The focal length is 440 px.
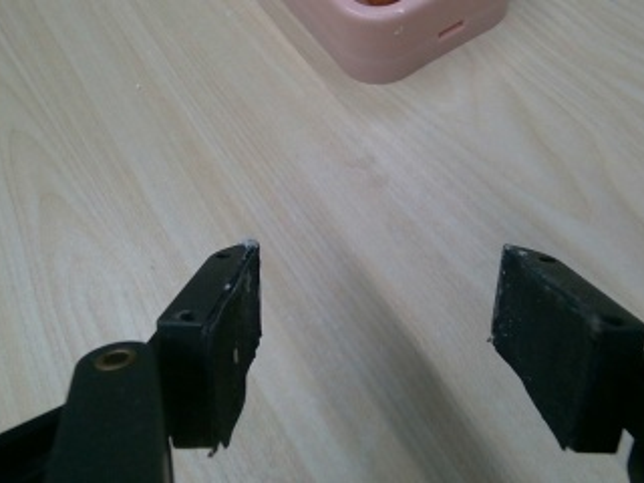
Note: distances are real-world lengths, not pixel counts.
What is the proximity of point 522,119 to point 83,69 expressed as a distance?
0.206m

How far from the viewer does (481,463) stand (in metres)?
0.131

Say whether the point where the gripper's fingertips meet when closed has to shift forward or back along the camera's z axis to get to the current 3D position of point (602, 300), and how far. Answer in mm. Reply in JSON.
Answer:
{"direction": "back", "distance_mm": 40}

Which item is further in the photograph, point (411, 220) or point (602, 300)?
point (411, 220)

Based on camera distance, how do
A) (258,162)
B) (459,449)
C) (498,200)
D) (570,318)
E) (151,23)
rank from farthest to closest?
(151,23)
(258,162)
(498,200)
(459,449)
(570,318)

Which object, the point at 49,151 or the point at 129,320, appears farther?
the point at 49,151

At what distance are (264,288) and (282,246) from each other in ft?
0.057

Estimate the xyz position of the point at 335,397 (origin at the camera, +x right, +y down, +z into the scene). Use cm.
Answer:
(0.4, 5.2, 14.5)

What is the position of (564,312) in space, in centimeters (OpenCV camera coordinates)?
(4.2, 1.2, 7.3)

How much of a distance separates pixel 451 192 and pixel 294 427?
10.1cm

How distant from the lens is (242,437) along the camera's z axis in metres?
0.144

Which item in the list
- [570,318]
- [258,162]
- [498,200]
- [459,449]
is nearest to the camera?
[570,318]

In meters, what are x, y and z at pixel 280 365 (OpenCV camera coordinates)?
(-0.014, 0.043, 0.151)

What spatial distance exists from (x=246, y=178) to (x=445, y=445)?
12.3 centimetres

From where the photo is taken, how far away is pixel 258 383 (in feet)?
0.492

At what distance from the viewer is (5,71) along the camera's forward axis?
0.735 ft

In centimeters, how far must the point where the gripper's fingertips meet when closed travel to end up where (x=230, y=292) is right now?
4.4

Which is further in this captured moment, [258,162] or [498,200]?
[258,162]

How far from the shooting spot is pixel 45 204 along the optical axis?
0.190m

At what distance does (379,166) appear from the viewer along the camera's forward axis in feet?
0.569

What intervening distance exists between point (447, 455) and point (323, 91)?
14.9 centimetres

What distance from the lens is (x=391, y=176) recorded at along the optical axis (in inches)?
6.74

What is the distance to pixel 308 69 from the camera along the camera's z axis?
197 millimetres

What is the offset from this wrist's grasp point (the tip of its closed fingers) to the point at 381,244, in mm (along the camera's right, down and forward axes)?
(10, -7, 50)

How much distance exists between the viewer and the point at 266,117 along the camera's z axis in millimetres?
190

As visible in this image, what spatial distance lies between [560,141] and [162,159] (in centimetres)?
16.4

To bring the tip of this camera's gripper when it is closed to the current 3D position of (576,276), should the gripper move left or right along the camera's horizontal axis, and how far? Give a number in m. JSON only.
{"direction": "right", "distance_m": 0.036}
